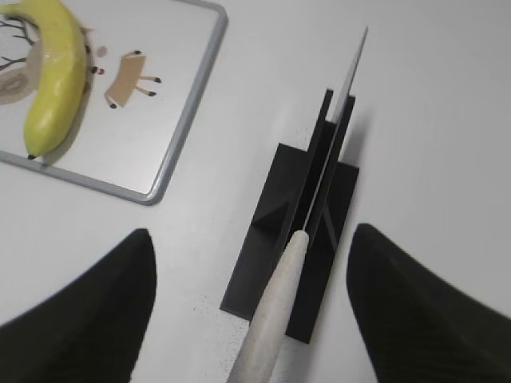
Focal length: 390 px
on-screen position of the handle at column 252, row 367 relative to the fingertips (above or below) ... below
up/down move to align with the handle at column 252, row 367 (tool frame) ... 0.084 metres down
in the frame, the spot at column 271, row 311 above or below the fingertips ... below
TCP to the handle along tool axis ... 0.031 metres
